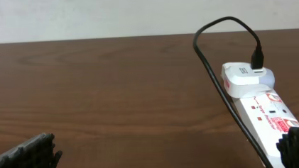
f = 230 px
Depth difference? the surface at <165, 46> vs. the surface at <45, 78>.
Options: 8 centimetres | 4 centimetres
Answer:
8 centimetres
What depth does the camera see the surface at <89, 166> at?
Options: 29 centimetres | 59 centimetres
Answer:
29 centimetres
How much distance separates the camera from the socket strip near <265, 116>?
Options: 59 centimetres | 30 centimetres | 116 centimetres
Answer:
30 centimetres
Between the surface at <164, 49> and the surface at <185, 74>, which is further from where the shot was taken?
Options: the surface at <164, 49> | the surface at <185, 74>
Answer:
the surface at <164, 49>
depth of the surface at <76, 109>
Options: 38 centimetres | 19 centimetres | 76 centimetres
Answer:
38 centimetres
How far are the socket strip near <265, 116> and the surface at <164, 49> from each other?
Options: 29 centimetres | 43 centimetres | 64 centimetres
Answer:
29 centimetres
Depth of the surface at <191, 92> from the viewer?
Options: 20 centimetres | 39 centimetres
Answer:
39 centimetres
Estimate the real-world distance between the surface at <89, 166> and the surface at <191, 92>.
Options: 20 centimetres | 9 centimetres
Answer:
20 centimetres
